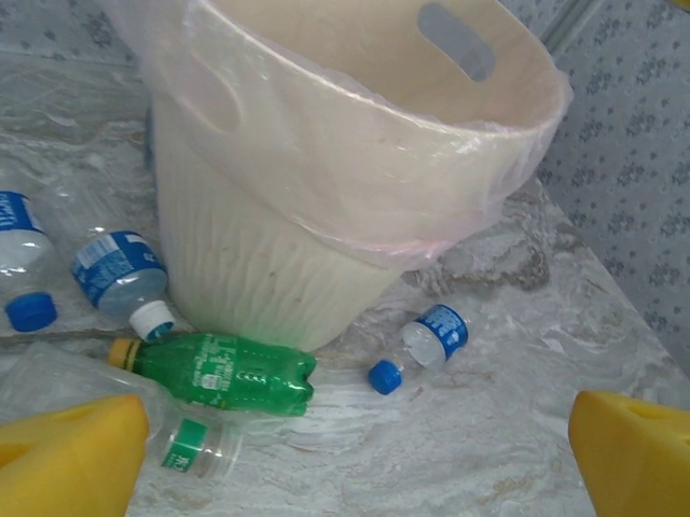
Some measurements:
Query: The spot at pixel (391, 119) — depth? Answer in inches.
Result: 6.8 in
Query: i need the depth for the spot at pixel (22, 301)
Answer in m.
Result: 0.322 m
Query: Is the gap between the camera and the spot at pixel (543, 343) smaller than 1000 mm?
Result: yep
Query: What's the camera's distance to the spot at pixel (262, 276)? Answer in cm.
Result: 28.5 cm
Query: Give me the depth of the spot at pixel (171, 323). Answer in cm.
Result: 35.9 cm
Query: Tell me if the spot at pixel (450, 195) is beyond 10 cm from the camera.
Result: yep
